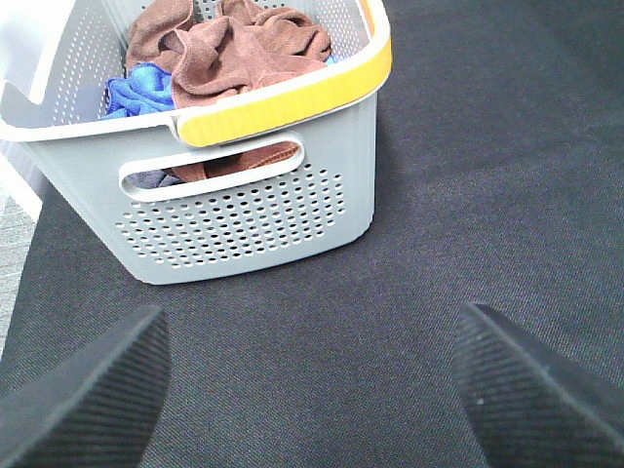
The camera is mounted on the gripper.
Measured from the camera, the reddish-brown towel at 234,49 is 20.0 inches away.
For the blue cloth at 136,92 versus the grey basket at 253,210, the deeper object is the blue cloth.
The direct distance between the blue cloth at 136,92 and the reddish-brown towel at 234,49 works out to 4.3 inches.
